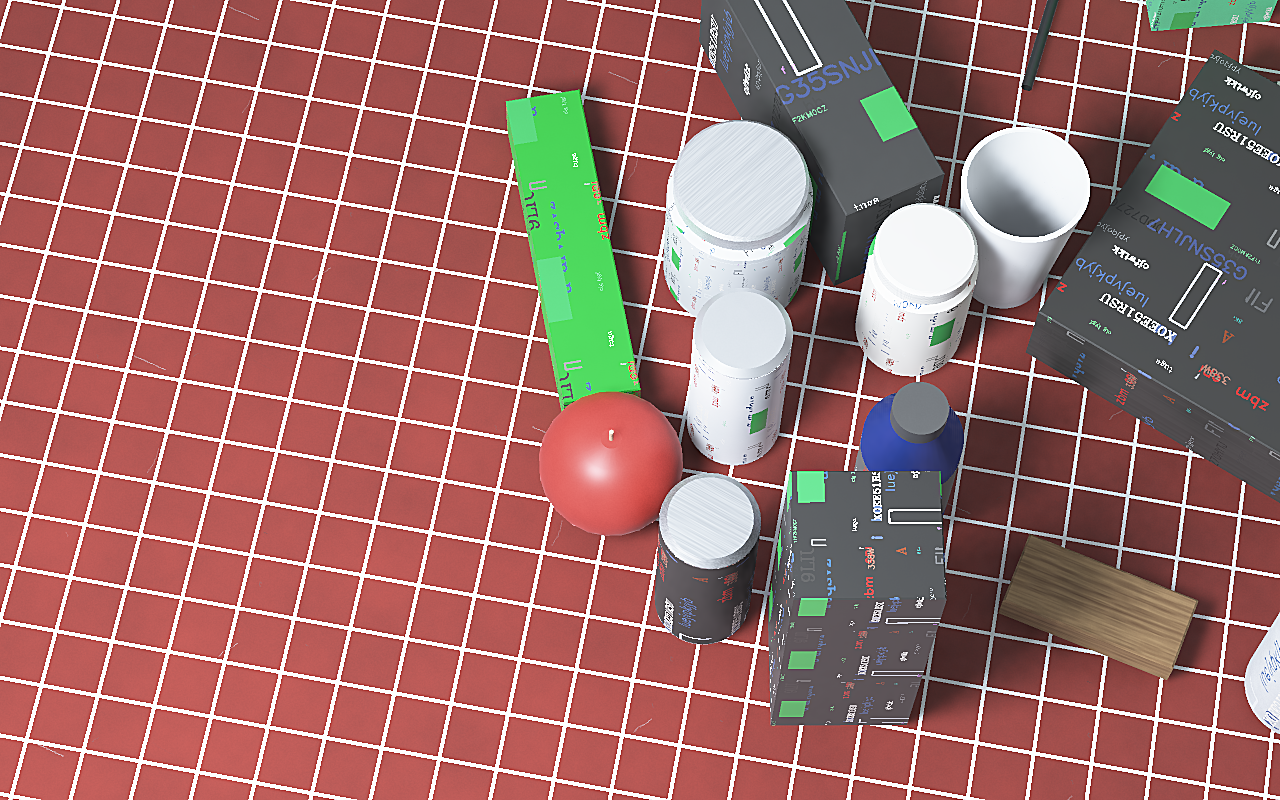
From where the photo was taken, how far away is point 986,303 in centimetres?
183.5

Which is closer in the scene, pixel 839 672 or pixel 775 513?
pixel 839 672

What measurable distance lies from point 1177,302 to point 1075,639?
19.8cm

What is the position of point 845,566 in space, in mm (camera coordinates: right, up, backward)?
(100, -81, -1548)

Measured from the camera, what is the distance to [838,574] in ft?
5.073

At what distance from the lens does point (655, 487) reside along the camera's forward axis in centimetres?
172.8

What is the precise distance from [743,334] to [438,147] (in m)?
0.282

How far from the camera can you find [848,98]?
1.781m

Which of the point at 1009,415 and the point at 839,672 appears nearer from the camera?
the point at 839,672

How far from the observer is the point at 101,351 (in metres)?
1.818

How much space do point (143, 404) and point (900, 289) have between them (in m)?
0.438

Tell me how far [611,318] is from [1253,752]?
1.409ft

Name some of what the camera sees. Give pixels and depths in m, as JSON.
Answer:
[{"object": "cup", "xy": [1024, 203], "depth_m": 1.819}, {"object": "block", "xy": [1098, 607], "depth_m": 1.744}]

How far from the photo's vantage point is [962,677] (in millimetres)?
1750

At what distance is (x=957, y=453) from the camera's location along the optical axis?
1697 mm

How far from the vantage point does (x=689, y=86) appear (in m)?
1.889

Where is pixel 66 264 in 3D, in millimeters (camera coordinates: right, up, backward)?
(-333, 79, -1839)

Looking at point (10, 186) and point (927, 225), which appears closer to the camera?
point (927, 225)
